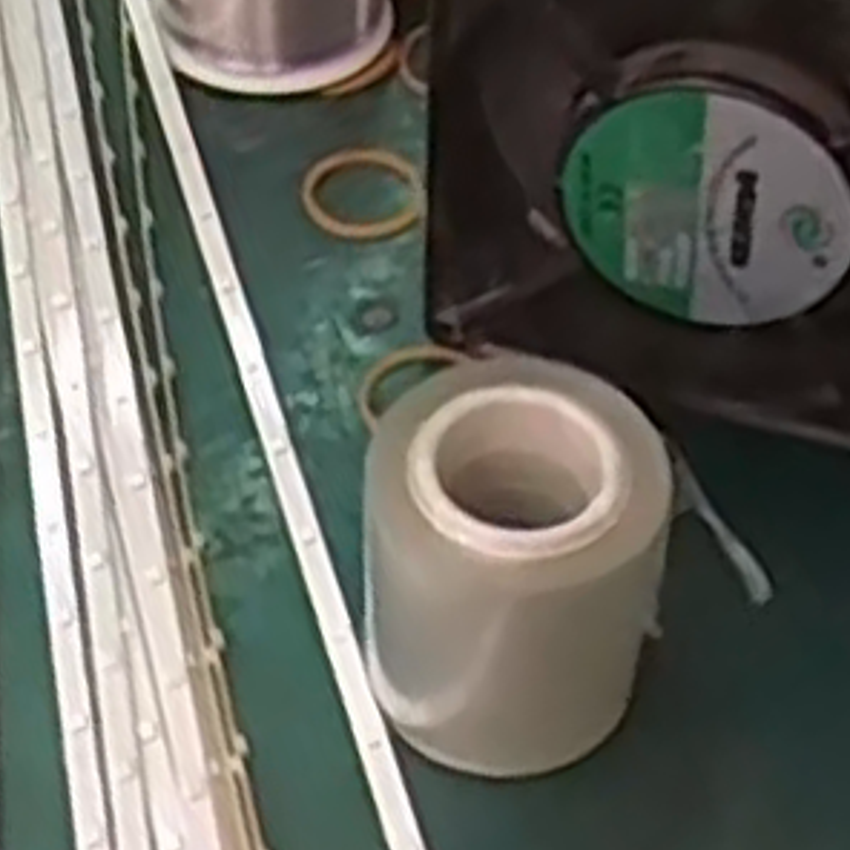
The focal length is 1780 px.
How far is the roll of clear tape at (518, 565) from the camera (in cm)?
33.3
